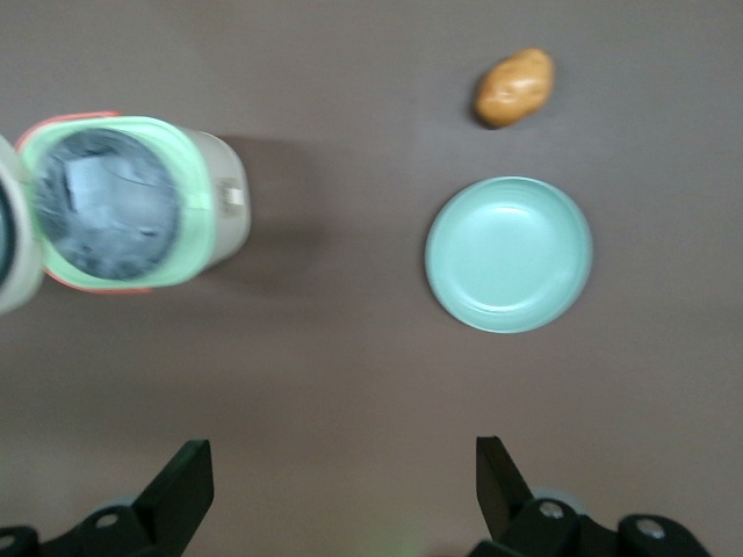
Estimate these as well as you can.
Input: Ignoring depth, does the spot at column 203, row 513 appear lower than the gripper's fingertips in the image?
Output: yes
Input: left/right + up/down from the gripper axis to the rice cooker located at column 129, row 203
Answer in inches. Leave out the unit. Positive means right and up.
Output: (-8.6, 3.5)
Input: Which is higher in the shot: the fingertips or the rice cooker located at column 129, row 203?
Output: the rice cooker located at column 129, row 203
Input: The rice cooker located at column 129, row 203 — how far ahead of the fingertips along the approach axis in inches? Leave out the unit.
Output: 10.4
